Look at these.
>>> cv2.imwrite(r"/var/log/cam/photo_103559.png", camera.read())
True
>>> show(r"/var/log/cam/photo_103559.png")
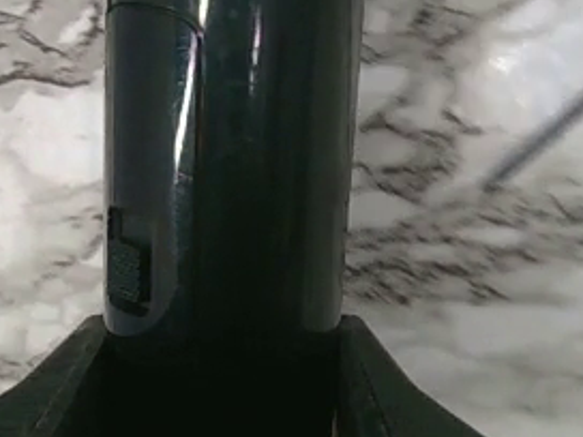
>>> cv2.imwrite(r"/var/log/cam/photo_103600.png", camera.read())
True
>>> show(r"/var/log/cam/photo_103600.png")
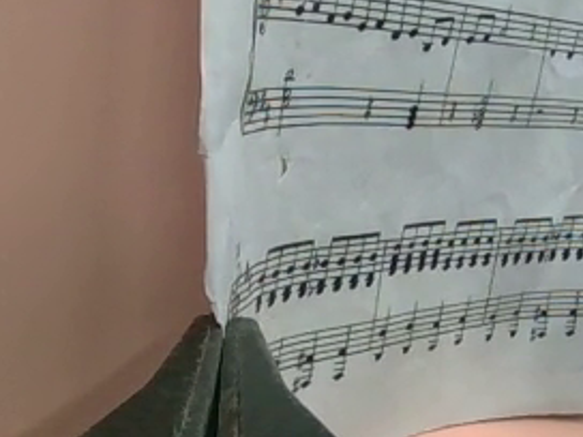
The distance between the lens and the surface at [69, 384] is 143 millimetres.
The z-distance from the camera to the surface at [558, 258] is 225 millimetres.
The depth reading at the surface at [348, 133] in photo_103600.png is 168 millimetres.
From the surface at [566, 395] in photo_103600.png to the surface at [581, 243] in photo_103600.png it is 45 millimetres.
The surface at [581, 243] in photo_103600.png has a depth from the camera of 228 millimetres.
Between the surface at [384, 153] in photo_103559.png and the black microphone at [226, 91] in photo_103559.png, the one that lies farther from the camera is the surface at [384, 153] in photo_103559.png.
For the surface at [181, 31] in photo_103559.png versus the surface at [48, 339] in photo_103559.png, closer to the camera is the surface at [181, 31] in photo_103559.png.
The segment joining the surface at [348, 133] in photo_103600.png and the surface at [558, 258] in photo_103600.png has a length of 86 millimetres.
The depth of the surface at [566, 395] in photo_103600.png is 239 millimetres.
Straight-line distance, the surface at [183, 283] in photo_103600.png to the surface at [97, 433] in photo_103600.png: 62 millimetres.
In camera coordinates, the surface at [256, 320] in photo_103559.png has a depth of 117 millimetres.
